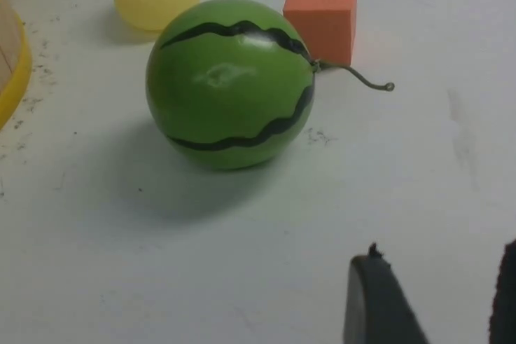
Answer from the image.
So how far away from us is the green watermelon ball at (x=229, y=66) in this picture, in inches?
10in.
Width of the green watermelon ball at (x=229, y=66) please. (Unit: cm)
7cm.
